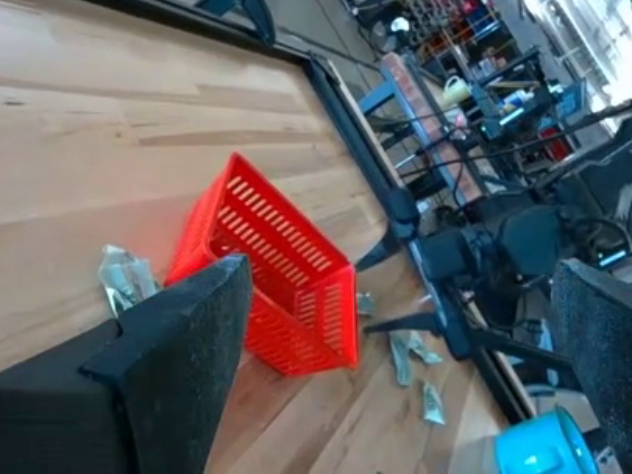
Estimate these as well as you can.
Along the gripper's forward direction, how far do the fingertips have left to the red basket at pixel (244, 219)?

11.0 in.

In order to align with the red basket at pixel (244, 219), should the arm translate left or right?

Left.

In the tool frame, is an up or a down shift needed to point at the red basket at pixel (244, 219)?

Down.

